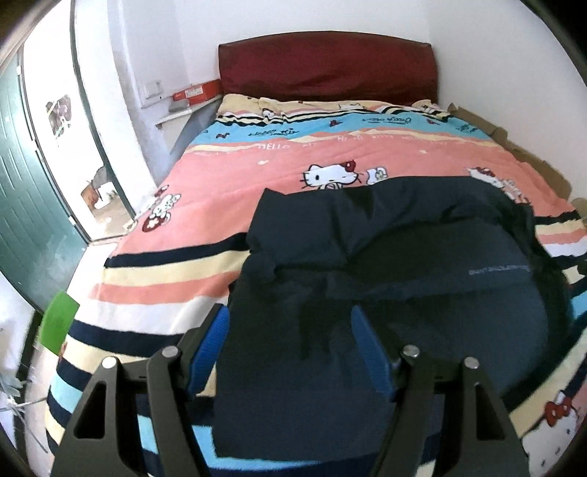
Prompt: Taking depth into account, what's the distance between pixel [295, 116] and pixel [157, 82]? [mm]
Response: 804 mm

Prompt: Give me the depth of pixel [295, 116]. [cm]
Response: 98.6 cm

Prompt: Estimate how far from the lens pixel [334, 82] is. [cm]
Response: 108.4 cm

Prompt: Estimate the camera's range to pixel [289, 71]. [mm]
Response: 1047 mm

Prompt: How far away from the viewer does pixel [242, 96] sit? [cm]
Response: 110.9 cm

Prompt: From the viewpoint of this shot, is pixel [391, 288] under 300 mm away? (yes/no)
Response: yes

